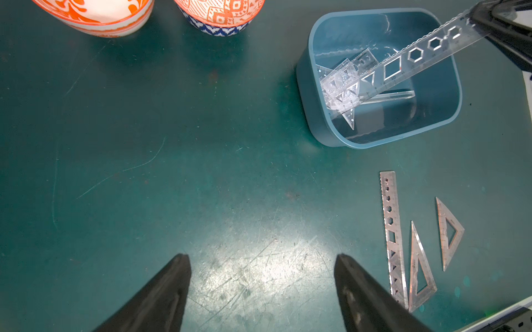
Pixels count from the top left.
> what sideways move puts the gripper in line with the storage box seen at (311,120) (centimeters)? Answer in a sentence.
The lateral move that lines the hand up with the storage box seen at (311,120) is 6.8 centimeters right.
> Left or right: which way must the jaws travel to line up with the long stencil ruler seen at (417,54)? Answer in a sentence.
From the hand's current position, the long stencil ruler seen at (417,54) is to the right.
> Left of the end effector or right of it, where's the strip seen at (392,235)? Answer in a sentence.
To bring the tool in line with the strip seen at (392,235), nudge it right.
